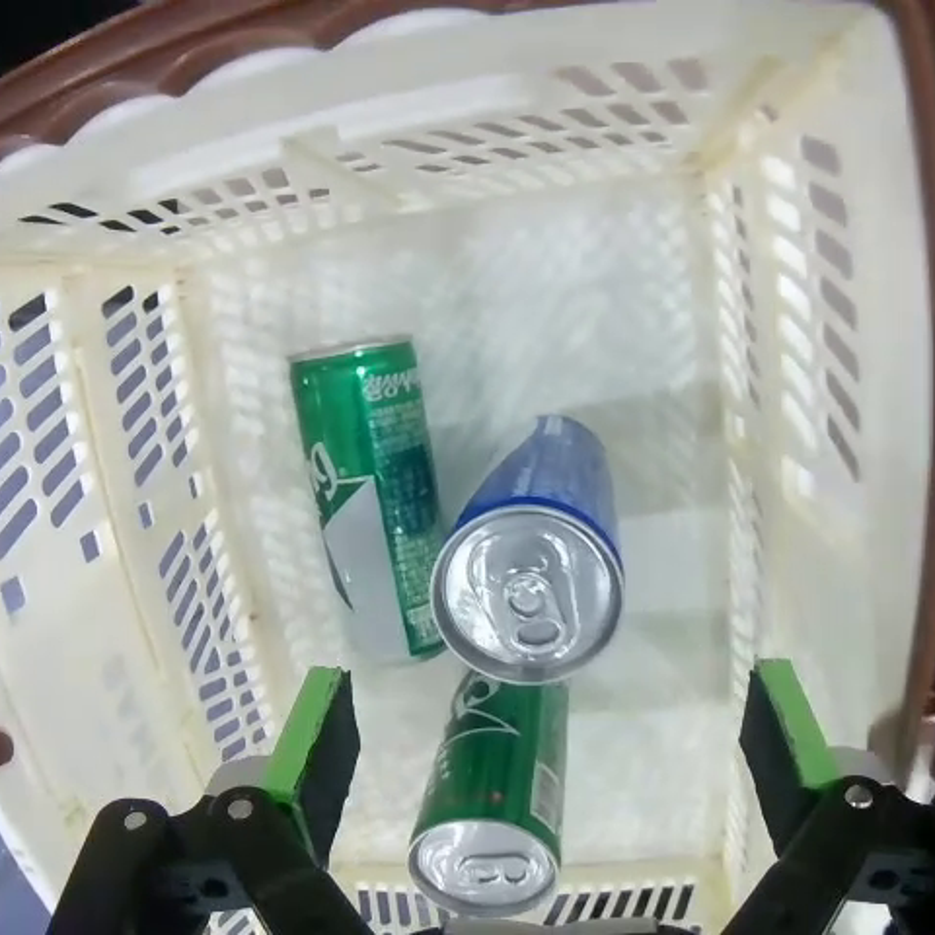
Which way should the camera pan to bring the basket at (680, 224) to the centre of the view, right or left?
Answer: right
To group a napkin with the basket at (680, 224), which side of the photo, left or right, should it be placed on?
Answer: right
